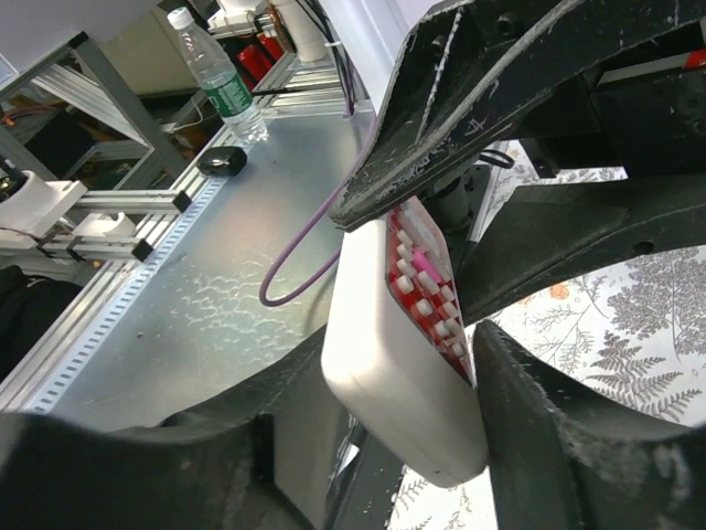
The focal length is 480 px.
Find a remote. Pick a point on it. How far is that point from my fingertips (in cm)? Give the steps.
Where the fingertips would meet: pixel (408, 329), depth ≈ 14.9 cm
Remote: pixel (398, 375), depth ≈ 10.4 cm
Forward = object depth − fingertip depth = 10.4 − 14.9 = -4.5 cm
Right of the fingertips ≈ -0.2 cm
Down from the fingertips ≈ 0.5 cm
Distance = √(forward² + right² + down²) = √((-4.5)² + (-0.2)² + 0.5²) = 4.5 cm
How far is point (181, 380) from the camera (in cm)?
54.9
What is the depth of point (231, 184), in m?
0.794
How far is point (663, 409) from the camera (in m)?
0.386
